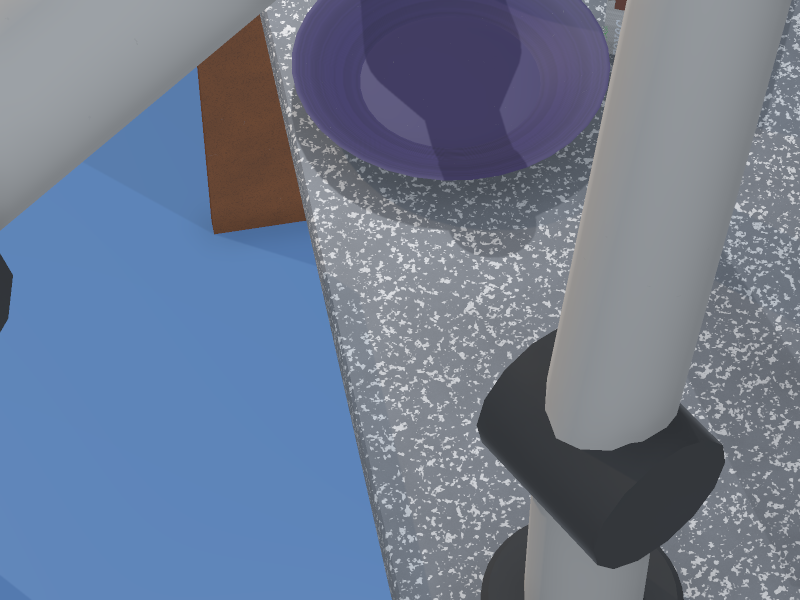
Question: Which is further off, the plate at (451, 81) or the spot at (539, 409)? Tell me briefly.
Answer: Farther: the plate at (451, 81)

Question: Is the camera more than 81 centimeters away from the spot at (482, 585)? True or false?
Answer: true

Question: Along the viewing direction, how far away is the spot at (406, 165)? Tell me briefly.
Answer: Maybe 157 centimeters.

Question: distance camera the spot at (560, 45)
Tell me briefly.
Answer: The spot at (560, 45) sits about 165 centimeters away.

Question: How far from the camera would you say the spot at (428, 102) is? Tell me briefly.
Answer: I'd say 162 centimeters.

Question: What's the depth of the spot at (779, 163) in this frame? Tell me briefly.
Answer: I'd estimate 160 centimeters.

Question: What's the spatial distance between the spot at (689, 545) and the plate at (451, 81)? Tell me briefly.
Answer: Just about 39 centimeters.

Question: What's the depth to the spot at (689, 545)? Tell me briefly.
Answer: The spot at (689, 545) sits about 141 centimeters away.

